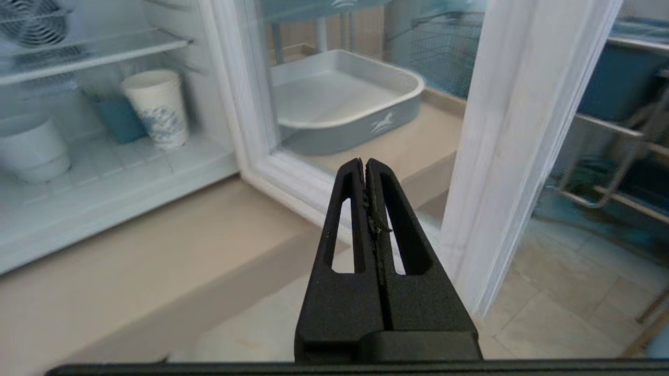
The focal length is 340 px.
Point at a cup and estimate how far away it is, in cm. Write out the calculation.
Pixel: (32, 149)
Edge pixels: (27, 114), (38, 182)
Size in pixels = √((38 - 27)² + (182 - 114)²) = 69 px
Physical size ≈ 9.6 cm
Distance from the camera = focal length · physical size / size in pixels = 340 · 9.6 / 69 = 47.3 cm
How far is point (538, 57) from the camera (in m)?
0.181
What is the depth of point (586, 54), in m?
0.167
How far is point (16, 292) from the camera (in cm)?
37.5
